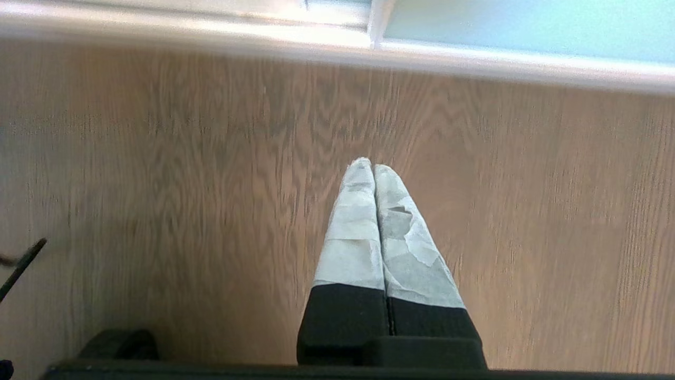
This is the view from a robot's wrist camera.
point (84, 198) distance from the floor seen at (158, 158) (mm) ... 143
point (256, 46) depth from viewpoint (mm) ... 497
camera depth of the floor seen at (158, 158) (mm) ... 549
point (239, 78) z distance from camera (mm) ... 536
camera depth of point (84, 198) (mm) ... 554
